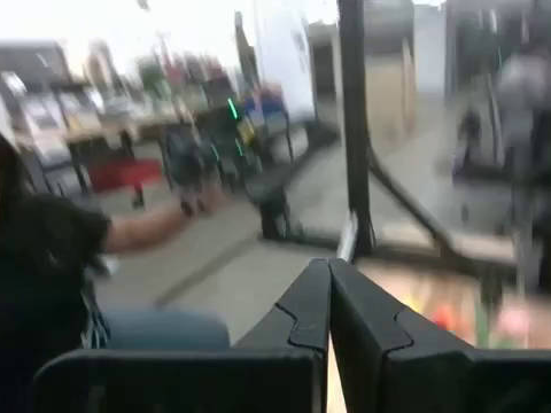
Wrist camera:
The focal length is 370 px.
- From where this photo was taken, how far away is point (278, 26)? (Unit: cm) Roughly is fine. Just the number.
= 398
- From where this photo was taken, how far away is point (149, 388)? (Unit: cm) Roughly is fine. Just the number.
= 4
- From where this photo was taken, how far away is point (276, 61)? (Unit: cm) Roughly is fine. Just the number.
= 407
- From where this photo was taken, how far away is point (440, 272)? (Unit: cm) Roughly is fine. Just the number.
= 72
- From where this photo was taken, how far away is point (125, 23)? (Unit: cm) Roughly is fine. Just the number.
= 317
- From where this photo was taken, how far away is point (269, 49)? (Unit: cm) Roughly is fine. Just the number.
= 402
